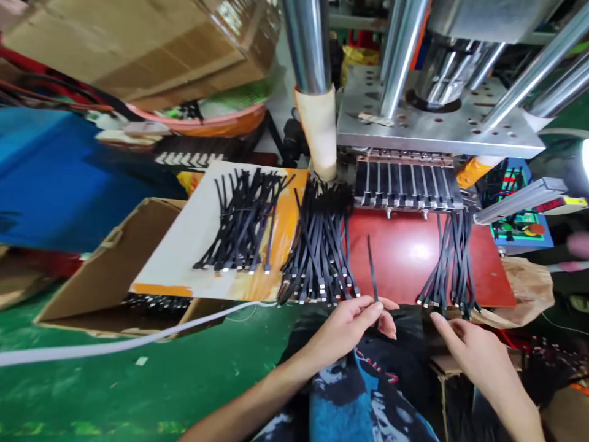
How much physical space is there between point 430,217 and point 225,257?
0.438 metres

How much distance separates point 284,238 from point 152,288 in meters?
0.245

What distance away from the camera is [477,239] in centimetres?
33.8

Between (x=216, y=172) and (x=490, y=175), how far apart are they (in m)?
0.764

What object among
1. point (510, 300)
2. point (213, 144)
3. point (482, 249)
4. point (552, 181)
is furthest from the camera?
point (213, 144)

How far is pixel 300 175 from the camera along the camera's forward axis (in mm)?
499

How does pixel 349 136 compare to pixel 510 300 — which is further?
pixel 510 300

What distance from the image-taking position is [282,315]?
44.41 inches

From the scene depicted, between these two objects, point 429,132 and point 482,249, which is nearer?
point 429,132

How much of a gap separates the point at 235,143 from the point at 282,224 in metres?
0.393

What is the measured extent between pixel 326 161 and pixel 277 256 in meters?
0.282

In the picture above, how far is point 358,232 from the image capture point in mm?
393

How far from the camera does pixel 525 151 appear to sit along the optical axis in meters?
0.171

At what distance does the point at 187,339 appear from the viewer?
3.880ft

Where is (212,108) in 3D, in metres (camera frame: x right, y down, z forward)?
(-0.202, -0.393, 0.601)

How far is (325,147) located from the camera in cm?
37.4

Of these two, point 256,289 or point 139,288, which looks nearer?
point 256,289

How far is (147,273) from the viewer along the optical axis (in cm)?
45.2

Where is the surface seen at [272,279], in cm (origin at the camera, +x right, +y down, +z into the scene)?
(-3.6, 14.2, 38.3)

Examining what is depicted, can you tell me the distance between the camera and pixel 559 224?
27.30 inches

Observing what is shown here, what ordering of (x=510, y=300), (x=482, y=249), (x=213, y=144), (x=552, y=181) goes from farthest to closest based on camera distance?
(x=213, y=144), (x=482, y=249), (x=510, y=300), (x=552, y=181)

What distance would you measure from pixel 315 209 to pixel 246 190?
0.564 feet

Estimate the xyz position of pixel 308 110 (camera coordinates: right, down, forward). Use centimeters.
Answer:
(2.2, -22.4, 30.3)
